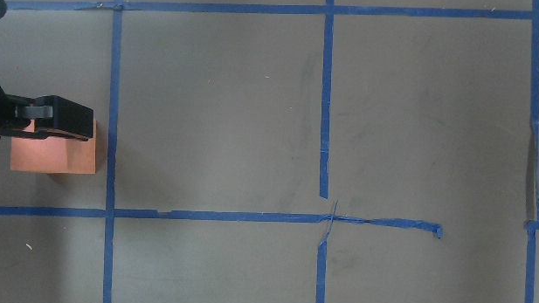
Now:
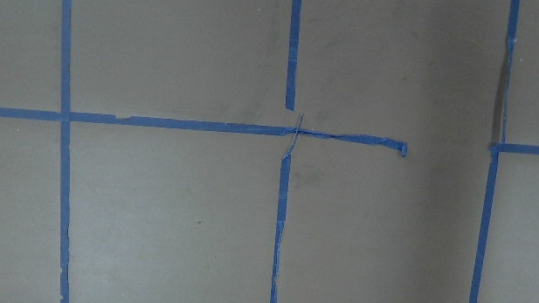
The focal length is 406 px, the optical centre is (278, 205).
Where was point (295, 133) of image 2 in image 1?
[330, 219]
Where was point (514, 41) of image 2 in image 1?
[538, 123]
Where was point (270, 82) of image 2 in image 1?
[304, 173]
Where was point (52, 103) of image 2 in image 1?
[98, 201]
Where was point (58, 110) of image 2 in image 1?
[104, 207]
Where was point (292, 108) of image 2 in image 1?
[326, 196]
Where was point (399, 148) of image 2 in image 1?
[434, 231]
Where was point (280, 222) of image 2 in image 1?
out of view
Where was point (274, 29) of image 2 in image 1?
[306, 124]
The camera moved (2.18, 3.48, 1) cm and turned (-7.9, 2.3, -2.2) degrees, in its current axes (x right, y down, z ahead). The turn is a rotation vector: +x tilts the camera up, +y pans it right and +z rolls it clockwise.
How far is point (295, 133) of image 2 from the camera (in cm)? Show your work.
Match in image 1: (330, 219)
Lens distortion: small
Without the rotation = (330, 219) rotated by (7.9, -2.3, 2.2) degrees = (314, 165)
Shift in y = 165 - 133 = 32 px
Pixels from centre = 165 - 205 = -40 px
Depth = (focal length × move down - pixels from centre × move ahead) / shift = (406 × 3.48 - (-40) × 1) / 32 = (1412.88 - (-40)) / 32 = 1452.88 / 32 = 45.4 cm
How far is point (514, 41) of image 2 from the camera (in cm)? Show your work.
Match in image 1: (538, 123)
Lens distortion: small
Without the rotation = (538, 123) rotated by (7.9, -2.3, 2.2) degrees = (528, 76)
Shift in y = 76 - 41 = 35 px
Pixels from centre = 76 - 205 = -129 px
Depth = (focal length × move down - pixels from centre × move ahead) / shift = (406 × 3.48 - (-129) × 1) / 35 = (1412.88 - (-129)) / 35 = 1541.88 / 35 = 44.1 cm
